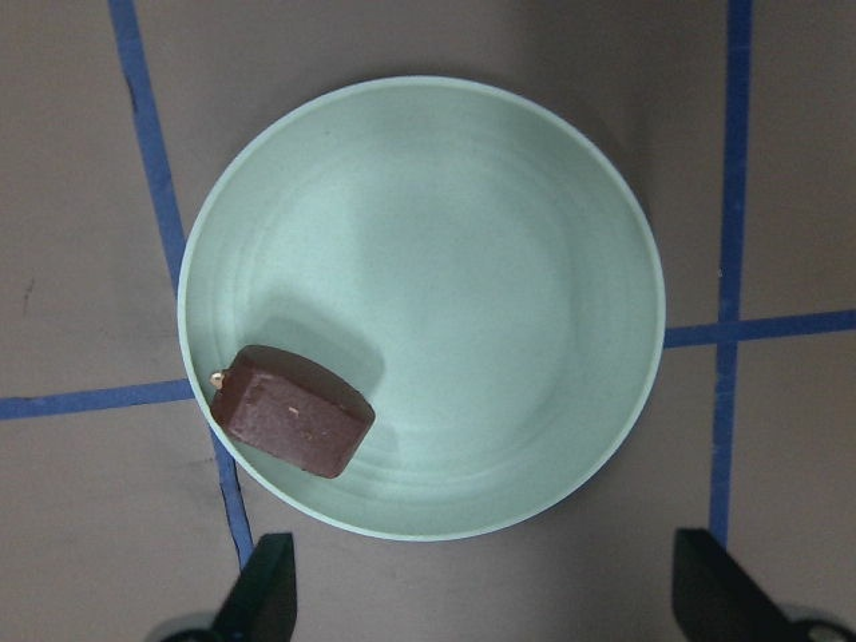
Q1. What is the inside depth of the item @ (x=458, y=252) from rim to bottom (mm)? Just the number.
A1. 23

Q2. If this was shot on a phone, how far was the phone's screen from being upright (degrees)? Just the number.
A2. 73

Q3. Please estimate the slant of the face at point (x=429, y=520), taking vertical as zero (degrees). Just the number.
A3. 34

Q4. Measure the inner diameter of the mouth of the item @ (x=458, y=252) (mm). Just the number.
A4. 191

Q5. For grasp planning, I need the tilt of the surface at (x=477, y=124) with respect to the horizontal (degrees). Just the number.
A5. 46

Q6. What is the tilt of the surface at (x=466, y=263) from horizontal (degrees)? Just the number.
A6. 0

